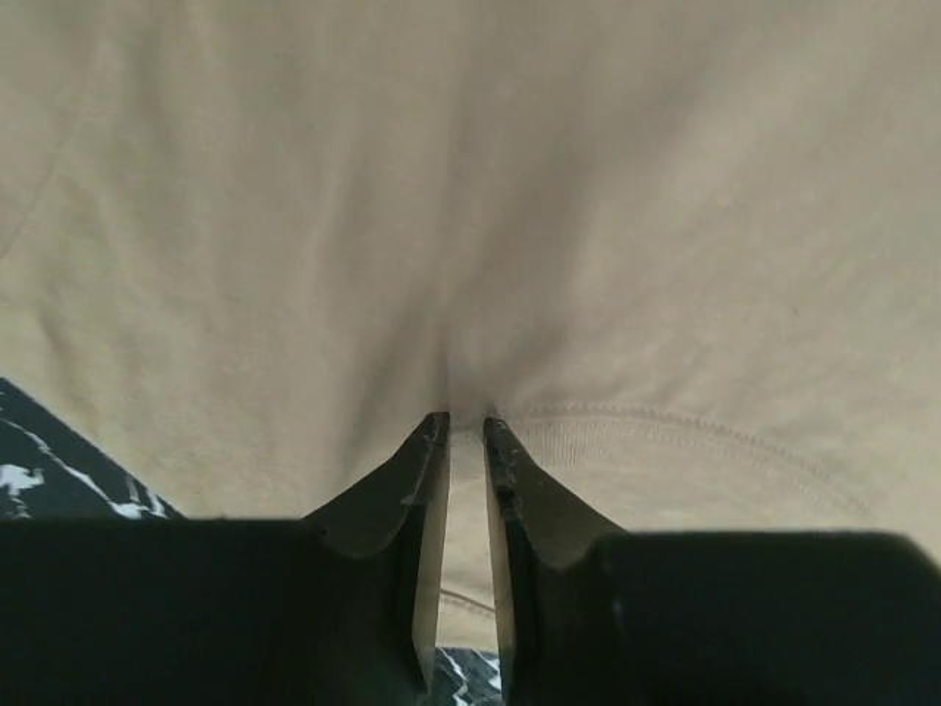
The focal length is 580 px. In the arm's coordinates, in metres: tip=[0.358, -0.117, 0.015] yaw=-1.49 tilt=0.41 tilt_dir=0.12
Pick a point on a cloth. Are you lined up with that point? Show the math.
Cloth: pixel (302, 227)
Spot straight below the gripper: (465, 425)
Gap right in the image ≈ -0.038 m
Gap up in the image ≈ 0.052 m
Image right, in the arm's axes = (cos(yaw), sin(yaw)) = (cos(-1.49), sin(-1.49)) = (0.081, -0.997)
Image up, in the arm's axes = (-sin(yaw), cos(yaw)) = (0.997, 0.081)
Move = gap right * image right + gap up * image up = -0.038 * (0.081, -0.997) + 0.052 * (0.997, 0.081) = (0.049, 0.042) m
Goal = tip + move = (0.358, -0.117) + (0.049, 0.042) = (0.407, -0.075) m
Length of the move = sqrt(0.049^2 + 0.042^2) = 0.065 m
Lined up (within 0.02 m)? 0.065 >= 0.02, so no
